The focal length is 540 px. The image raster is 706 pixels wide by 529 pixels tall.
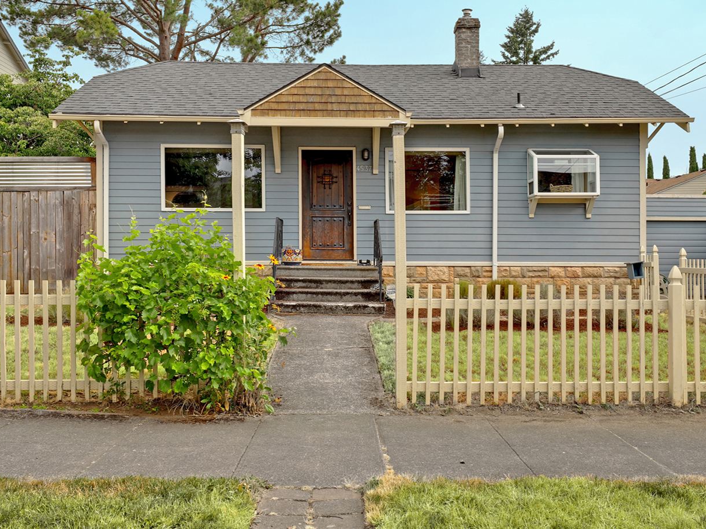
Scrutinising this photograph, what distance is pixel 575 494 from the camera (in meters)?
2.99

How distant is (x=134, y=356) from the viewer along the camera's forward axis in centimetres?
428

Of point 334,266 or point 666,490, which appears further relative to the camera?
point 334,266

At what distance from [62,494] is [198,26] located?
20580mm

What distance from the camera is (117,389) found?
466 cm

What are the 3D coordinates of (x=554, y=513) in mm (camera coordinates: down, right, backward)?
(1276, 1032, -2763)

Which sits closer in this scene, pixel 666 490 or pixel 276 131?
pixel 666 490

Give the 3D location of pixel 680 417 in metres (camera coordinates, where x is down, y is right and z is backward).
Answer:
(1.30, 2.77, -4.58)

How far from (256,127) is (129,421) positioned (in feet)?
25.0

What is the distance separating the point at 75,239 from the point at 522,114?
30.0 ft

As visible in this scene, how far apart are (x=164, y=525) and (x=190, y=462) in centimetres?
93

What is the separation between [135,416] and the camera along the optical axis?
176 inches

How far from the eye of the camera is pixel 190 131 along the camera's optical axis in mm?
10629

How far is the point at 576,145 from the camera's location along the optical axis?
1096 centimetres

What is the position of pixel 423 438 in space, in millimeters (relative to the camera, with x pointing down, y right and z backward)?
(1304, 526, -4022)

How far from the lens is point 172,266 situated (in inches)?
174

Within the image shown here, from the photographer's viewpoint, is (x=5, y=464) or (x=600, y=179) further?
(x=600, y=179)

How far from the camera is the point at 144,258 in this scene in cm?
441

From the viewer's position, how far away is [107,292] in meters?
4.22

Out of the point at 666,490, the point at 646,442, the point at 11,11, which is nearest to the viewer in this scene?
the point at 666,490

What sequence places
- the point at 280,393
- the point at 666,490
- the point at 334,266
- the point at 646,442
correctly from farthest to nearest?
the point at 334,266 → the point at 280,393 → the point at 646,442 → the point at 666,490

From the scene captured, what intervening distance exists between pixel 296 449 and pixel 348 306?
5044 millimetres

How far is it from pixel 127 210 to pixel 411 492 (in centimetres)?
929
